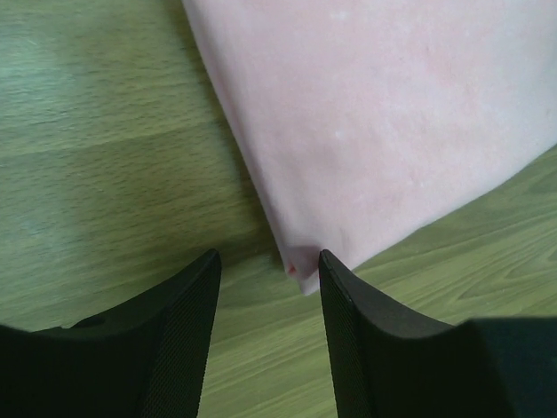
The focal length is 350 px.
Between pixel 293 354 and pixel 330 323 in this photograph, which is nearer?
pixel 330 323

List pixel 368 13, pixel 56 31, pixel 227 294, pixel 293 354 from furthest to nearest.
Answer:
pixel 293 354
pixel 227 294
pixel 368 13
pixel 56 31

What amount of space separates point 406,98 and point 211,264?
0.352 ft

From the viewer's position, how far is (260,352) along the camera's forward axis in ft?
0.600

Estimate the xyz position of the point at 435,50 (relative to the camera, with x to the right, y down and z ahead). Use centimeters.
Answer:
(6.8, -6.8, 14.8)

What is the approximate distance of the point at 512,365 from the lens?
0.097 ft

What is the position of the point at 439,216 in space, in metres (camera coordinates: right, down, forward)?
(0.080, 0.004, 0.173)

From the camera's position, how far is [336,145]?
0.145 m

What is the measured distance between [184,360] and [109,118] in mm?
83

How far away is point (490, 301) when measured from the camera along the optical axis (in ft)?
0.820

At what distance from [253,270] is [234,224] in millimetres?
26

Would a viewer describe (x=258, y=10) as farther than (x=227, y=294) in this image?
No

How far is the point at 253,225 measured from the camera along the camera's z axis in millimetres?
155

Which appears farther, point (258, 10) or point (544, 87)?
point (544, 87)

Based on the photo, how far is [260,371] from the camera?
18.8 centimetres

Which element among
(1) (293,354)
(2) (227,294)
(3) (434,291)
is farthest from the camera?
(3) (434,291)

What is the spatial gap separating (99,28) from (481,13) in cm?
15.5

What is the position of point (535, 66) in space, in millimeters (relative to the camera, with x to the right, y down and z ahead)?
(127, -71, 170)

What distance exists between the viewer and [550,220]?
242mm

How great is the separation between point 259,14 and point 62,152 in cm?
8.1

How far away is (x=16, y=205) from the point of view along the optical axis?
0.118 meters

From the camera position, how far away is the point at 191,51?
12.1 cm

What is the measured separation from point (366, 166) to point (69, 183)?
0.381 feet
